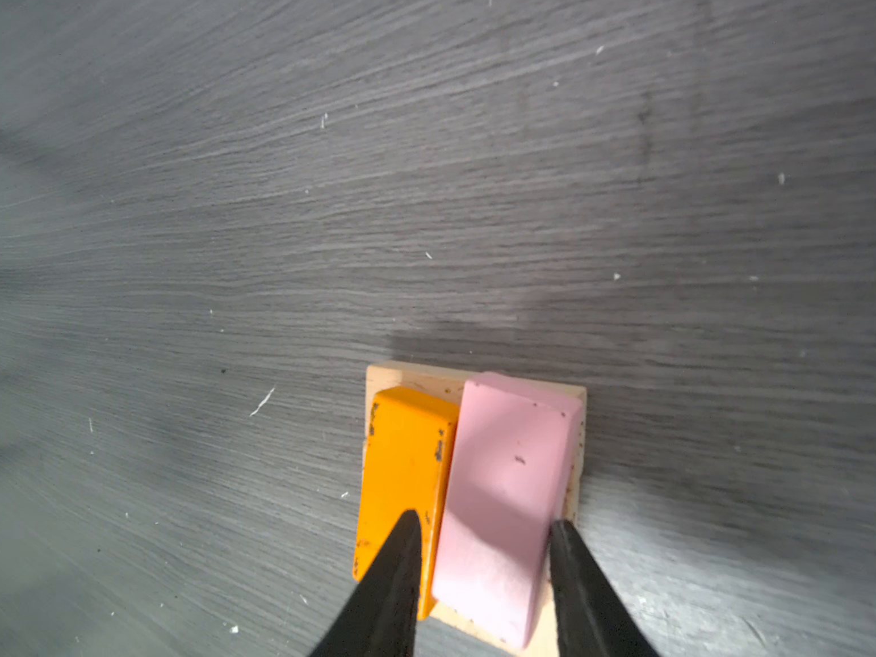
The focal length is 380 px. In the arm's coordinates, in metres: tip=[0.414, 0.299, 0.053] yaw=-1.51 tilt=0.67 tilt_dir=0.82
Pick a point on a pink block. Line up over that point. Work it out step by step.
Pink block: pixel (508, 477)
Spot straight below the gripper: (490, 530)
Error right in the image ≈ 0.005 m
Error up in the image ≈ 0.014 m
Image right, in the arm's axes = (cos(yaw), sin(yaw)) = (cos(-1.51), sin(-1.51)) = (0.061, -0.998)
Image up, in the arm's axes = (-sin(yaw), cos(yaw)) = (0.998, 0.061)
Move = error right × image right + error up × image up = 0.005 × (0.061, -0.998) + 0.014 × (0.998, 0.061) = (0.014, -0.004) m
Target = tip + move = (0.414, 0.299) + (0.014, -0.004) = (0.428, 0.295) m
Distance to move = √(0.014² + (-0.004)²) = 0.015 m
Lined up before the move (within 0.02 m)? 0.015 < 0.02, so yes
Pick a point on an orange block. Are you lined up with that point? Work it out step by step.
Orange block: pixel (405, 466)
Spot straight below the gripper: (490, 530)
Error right in the image ≈ -0.028 m
Error up in the image ≈ 0.011 m
Image right, in the arm's axes = (cos(yaw), sin(yaw)) = (cos(-1.51), sin(-1.51)) = (0.061, -0.998)
Image up, in the arm's axes = (-sin(yaw), cos(yaw)) = (0.998, 0.061)
Move = error right × image right + error up × image up = -0.028 × (0.061, -0.998) + 0.011 × (0.998, 0.061) = (0.009, 0.029) m
Target = tip + move = (0.414, 0.299) + (0.009, 0.029) = (0.423, 0.328) m
Distance to move = √(0.009² + 0.029²) = 0.030 m
Lined up (within 0.02 m)? 0.030 ≥ 0.02, so no
